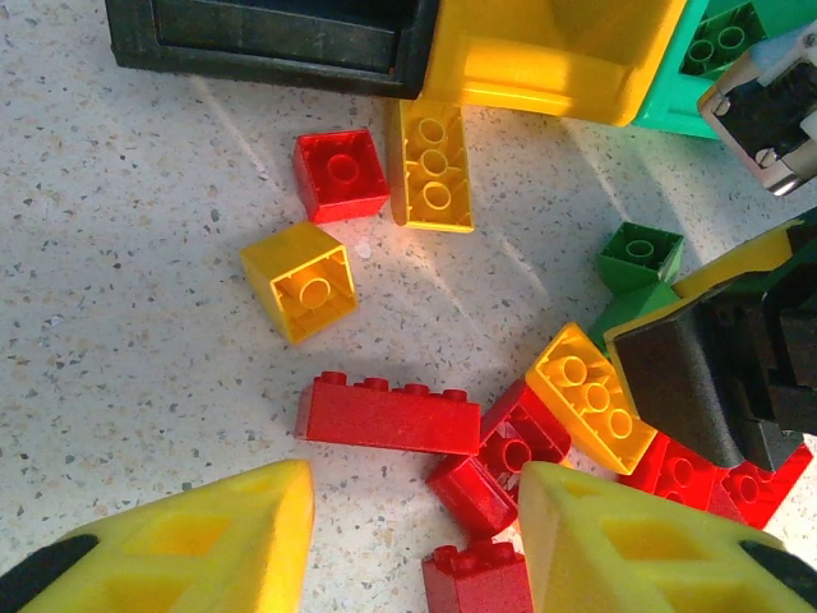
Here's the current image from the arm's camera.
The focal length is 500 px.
If this photo were rotated 180 degrees, would the green brick seen at column 642, row 256 end up right of centre?
no
If this image were projected onto a see-through screen, is the green brick seen at column 642, row 256 on the right or left for viewers behind the screen?
left
